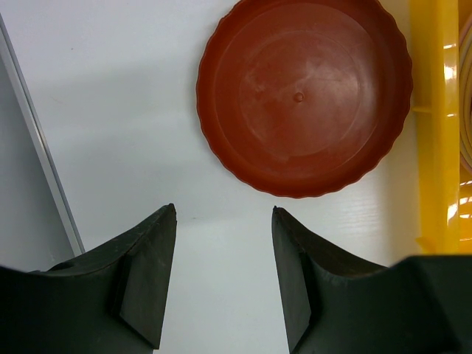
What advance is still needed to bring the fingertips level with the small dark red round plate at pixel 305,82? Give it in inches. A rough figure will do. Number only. 5
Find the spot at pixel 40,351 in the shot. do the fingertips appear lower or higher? Higher
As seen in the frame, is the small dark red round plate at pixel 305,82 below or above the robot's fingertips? Above
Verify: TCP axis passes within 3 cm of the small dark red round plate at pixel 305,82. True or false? False
